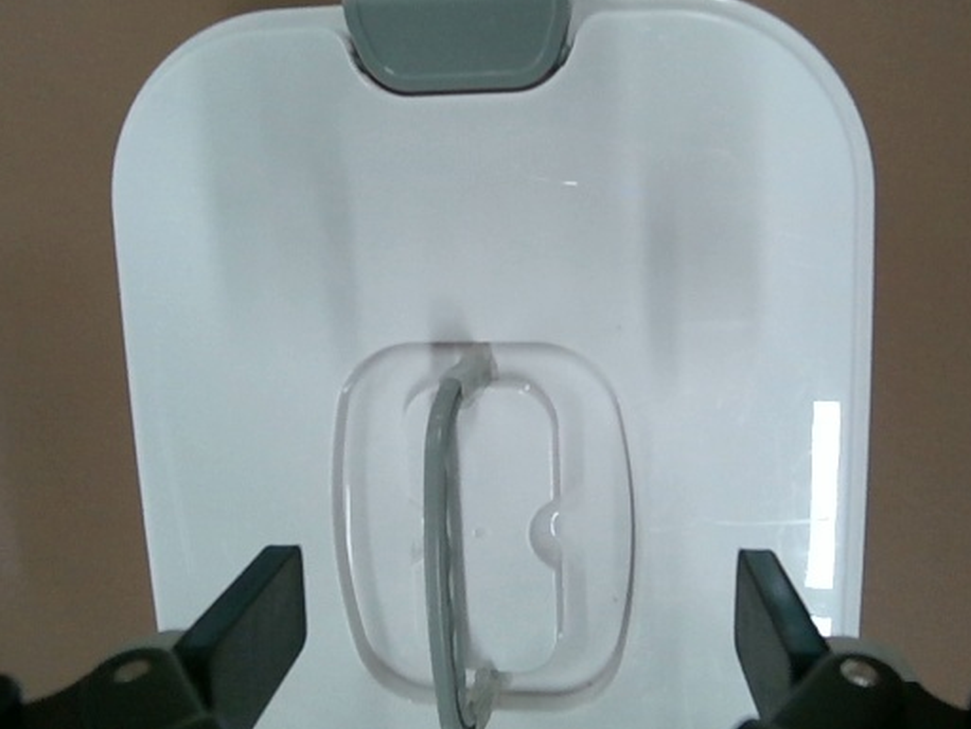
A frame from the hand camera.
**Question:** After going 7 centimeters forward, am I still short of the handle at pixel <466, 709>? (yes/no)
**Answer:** no

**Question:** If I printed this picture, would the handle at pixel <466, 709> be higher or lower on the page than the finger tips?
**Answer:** lower

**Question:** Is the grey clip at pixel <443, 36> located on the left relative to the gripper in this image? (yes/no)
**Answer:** yes

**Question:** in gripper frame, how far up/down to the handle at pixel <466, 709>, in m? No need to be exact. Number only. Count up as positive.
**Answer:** -0.06

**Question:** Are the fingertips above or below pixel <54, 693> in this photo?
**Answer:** above

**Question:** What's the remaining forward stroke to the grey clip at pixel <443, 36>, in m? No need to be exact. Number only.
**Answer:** 0.05

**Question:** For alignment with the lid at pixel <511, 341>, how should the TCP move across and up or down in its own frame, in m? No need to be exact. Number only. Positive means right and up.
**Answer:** -0.01, 0.05

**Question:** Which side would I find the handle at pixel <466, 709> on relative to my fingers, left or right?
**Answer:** left

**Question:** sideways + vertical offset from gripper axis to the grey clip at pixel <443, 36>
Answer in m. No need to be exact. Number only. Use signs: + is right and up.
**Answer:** -0.02, 0.13

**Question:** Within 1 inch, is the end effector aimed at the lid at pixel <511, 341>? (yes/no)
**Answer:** no

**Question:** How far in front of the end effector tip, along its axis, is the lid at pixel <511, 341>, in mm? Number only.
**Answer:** 66

